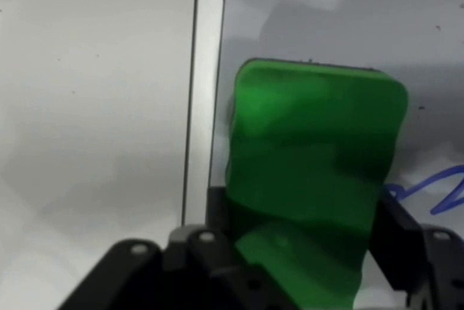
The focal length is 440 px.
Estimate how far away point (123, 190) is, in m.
0.24
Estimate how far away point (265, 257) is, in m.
0.16
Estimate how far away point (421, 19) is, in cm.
17.7
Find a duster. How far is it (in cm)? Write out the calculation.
Location: (318, 128)
Opposite edges: (226, 177), (379, 194)
Size in pixels = √((379 − 226)² + (194 − 177)²) = 154 px
Physical size ≈ 5.5 cm
Depth = focal length × physical size / size in pixels = 440 × 5.5 / 154 = 15.7 cm
